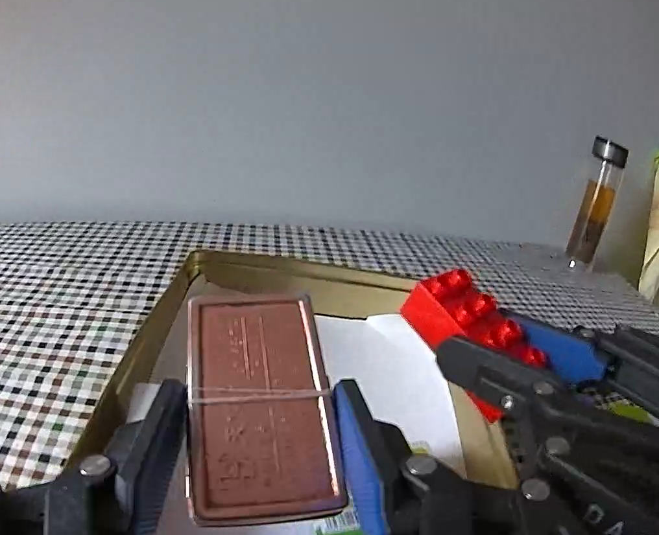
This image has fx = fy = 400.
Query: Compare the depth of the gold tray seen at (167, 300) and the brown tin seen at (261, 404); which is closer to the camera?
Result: the brown tin
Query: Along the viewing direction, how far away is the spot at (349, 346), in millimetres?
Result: about 287 mm
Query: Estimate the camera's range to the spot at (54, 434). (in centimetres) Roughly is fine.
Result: about 17 cm
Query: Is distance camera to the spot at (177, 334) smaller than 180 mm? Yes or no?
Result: no
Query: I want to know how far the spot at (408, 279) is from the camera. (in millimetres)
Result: about 302 mm
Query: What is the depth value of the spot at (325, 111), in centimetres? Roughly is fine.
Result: about 44 cm
